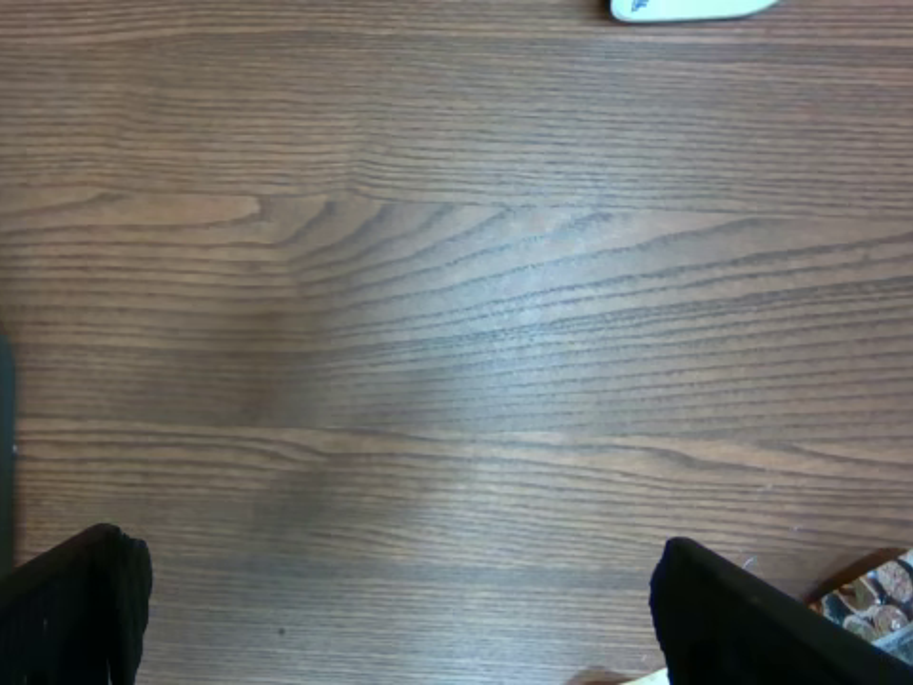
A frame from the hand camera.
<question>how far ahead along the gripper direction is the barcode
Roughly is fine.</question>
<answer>15 cm</answer>
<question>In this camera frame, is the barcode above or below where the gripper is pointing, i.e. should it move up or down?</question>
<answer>down</answer>
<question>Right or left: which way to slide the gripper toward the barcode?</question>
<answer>right</answer>
